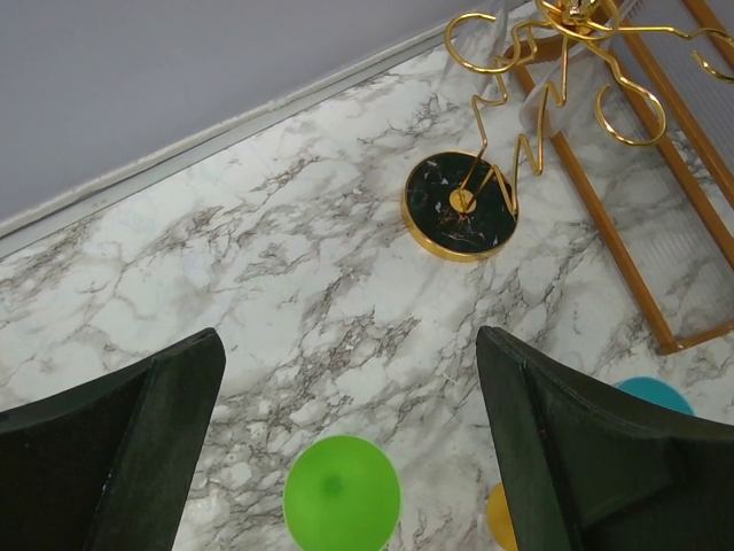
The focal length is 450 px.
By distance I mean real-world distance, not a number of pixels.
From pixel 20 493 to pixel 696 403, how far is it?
67.6 cm

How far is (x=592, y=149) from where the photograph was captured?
0.670 m

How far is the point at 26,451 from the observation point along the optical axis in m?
0.063

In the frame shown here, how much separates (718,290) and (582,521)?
2.275 ft

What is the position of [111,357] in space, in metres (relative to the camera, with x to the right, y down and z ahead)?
(-0.276, 0.081, 0.474)

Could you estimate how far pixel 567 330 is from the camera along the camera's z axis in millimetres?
560

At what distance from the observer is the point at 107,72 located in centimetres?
44.7

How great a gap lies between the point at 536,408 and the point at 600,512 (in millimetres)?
28

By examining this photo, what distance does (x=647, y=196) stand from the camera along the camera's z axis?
0.652m

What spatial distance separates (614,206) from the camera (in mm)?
638

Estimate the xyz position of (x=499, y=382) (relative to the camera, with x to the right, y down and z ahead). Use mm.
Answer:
(36, 28, 126)

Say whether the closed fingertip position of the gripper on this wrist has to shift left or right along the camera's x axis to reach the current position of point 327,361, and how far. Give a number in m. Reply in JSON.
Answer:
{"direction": "left", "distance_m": 0.042}

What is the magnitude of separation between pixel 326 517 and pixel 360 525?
2.4 cm

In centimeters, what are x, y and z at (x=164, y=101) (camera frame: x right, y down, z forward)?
(-24.1, -20.9, 51.9)

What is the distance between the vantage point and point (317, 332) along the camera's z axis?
0.515 m

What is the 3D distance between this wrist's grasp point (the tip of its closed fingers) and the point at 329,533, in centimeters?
20.7

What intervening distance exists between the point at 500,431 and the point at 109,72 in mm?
509

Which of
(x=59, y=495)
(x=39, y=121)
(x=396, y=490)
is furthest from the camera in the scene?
(x=39, y=121)

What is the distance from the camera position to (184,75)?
1.663 feet

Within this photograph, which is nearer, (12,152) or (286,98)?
(12,152)

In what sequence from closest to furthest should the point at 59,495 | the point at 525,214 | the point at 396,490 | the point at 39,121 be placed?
1. the point at 59,495
2. the point at 396,490
3. the point at 39,121
4. the point at 525,214

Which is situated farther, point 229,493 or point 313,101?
point 313,101

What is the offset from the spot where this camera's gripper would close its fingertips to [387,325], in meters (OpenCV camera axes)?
(0.026, 0.033, 0.380)

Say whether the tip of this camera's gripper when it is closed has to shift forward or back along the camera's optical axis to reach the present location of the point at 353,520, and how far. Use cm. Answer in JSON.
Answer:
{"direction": "forward", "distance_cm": 14.9}

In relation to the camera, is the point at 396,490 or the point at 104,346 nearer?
the point at 396,490

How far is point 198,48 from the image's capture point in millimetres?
491
